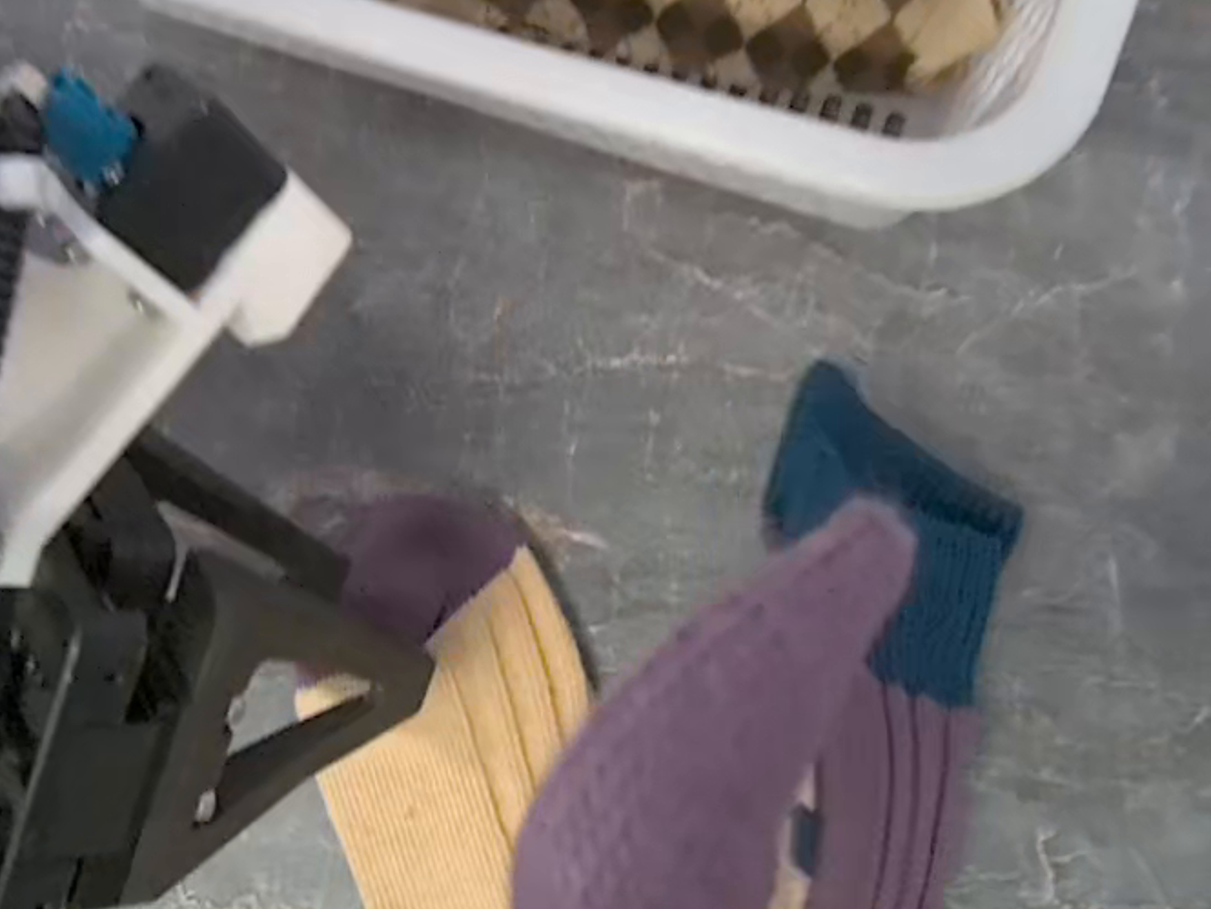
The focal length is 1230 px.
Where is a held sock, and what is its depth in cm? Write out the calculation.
Location: (696, 764)
Edges: (582, 735), (777, 817)
Apparent size = √((777 − 582)² + (817 − 735)²) = 212 px
Real size ≈ 1.5 cm
Distance = focal length × real size ÷ apparent size = 1230 × 1.5 ÷ 212 = 8.7 cm
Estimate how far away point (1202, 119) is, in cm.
35.0
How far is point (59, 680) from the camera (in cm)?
21.5
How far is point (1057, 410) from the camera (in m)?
0.330
